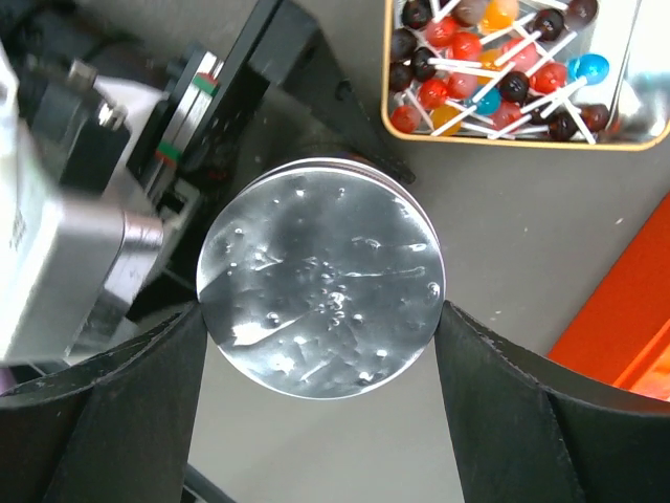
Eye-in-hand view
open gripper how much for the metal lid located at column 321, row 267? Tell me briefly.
It's about 84 mm across.

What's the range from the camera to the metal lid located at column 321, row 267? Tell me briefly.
134 mm.

